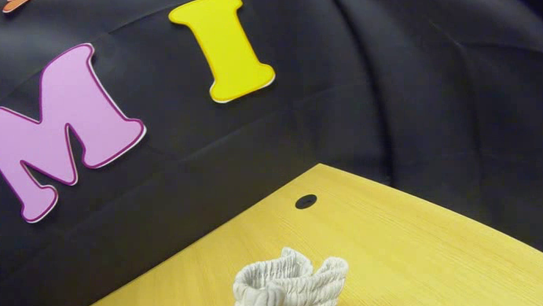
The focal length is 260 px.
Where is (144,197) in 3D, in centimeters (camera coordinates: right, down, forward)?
(-29.8, 10.5, 52.8)

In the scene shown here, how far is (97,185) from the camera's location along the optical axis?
464 mm

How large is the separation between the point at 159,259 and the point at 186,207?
0.614ft

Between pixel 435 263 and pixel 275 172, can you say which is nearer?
pixel 435 263

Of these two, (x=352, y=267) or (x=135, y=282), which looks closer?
(x=352, y=267)

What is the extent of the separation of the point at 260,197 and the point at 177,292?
361 mm

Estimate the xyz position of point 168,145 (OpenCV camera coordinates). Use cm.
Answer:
(-22.9, -2.6, 53.6)

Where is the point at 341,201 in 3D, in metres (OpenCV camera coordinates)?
(0.155, 0.116, 0.529)

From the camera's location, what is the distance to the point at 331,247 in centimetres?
40.9

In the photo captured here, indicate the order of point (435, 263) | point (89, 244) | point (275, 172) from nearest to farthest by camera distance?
1. point (435, 263)
2. point (89, 244)
3. point (275, 172)

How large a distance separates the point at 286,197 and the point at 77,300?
714 millimetres

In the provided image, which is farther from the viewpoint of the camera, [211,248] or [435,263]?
[211,248]

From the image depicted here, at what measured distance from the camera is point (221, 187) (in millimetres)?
624

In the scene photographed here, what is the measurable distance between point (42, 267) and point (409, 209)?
0.884 m

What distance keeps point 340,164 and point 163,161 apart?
1.727 feet

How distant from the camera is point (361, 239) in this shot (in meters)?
0.395

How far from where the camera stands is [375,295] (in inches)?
10.81

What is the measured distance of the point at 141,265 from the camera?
0.545 meters

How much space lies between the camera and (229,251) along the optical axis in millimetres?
522

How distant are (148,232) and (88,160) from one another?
0.256 metres

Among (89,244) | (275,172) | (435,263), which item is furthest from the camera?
(275,172)

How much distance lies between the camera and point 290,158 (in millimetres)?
712

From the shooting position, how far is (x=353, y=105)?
0.725 m
